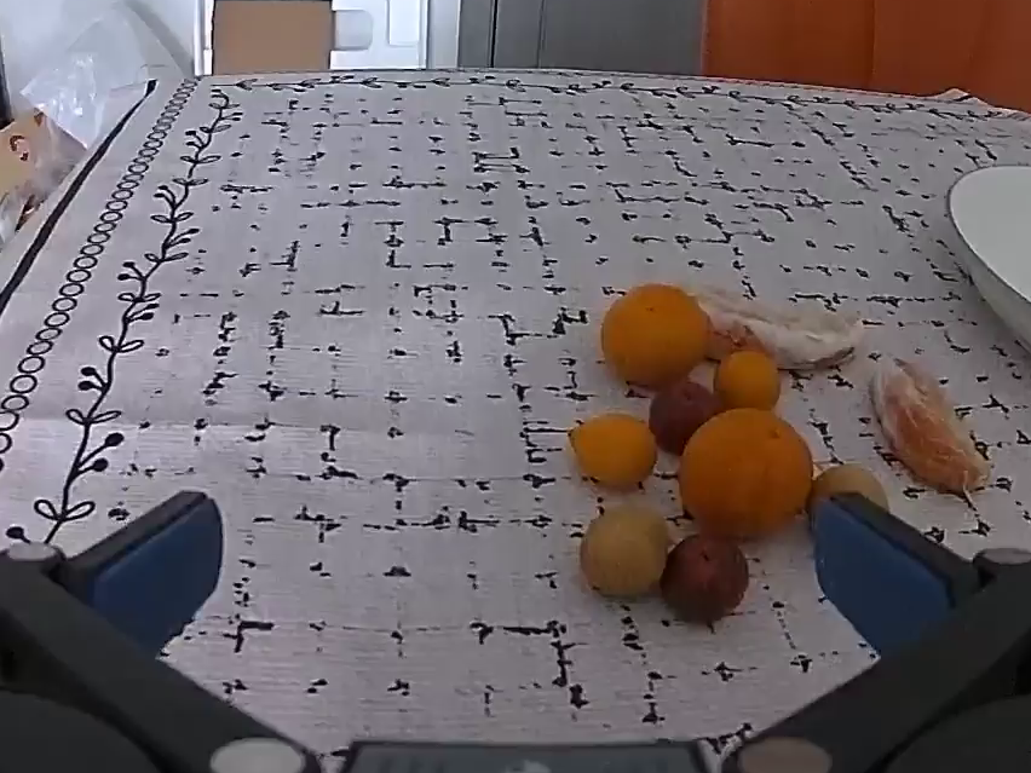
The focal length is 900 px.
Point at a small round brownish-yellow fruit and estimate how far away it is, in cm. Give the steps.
Position in the image: (623, 551)
Endpoints: (581, 550), (668, 550)
Size in pixels = 668 − 581 = 87 px
Physical size ≈ 2.4 cm
Distance = focal length × physical size / size in pixels = 900 × 2.4 / 87 = 24.8 cm
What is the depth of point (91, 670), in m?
0.068
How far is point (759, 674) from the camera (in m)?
0.227
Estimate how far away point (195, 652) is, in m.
0.213
